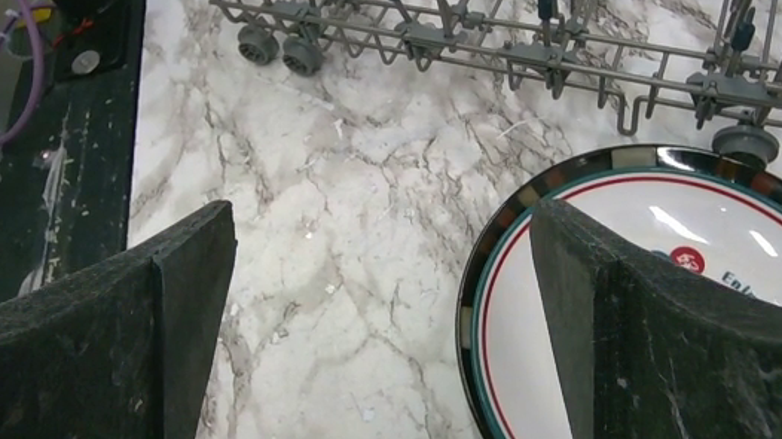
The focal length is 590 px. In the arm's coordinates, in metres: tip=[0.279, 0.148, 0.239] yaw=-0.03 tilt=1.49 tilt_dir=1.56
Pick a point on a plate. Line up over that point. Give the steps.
Plate: pixel (723, 218)
Where the gripper would land: (460, 376)
Offset right in the image ≈ 0.153 m
Offset up in the image ≈ 0.078 m
Image right, in the arm's axes = (cos(yaw), sin(yaw)) = (cos(-0.03), sin(-0.03)) = (1.000, -0.030)
Image up, in the arm's axes = (-sin(yaw), cos(yaw)) = (0.030, 1.000)
Move = offset right × image right + offset up × image up = 0.153 × (1.000, -0.030) + 0.078 × (0.030, 1.000) = (0.155, 0.073) m
Goal = tip + move = (0.279, 0.148) + (0.155, 0.073) = (0.434, 0.221) m
Length of the move = √(0.155² + 0.073²) = 0.171 m
Lined up already (within 0.02 m)? 0.171 ≥ 0.02, so no
